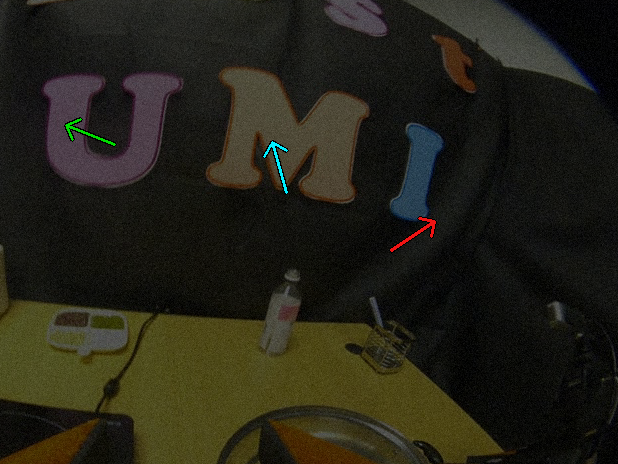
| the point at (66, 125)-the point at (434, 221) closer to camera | The point at (66, 125). |
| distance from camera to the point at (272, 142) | 64.1 centimeters. |
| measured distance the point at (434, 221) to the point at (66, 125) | 93.2 centimeters. |
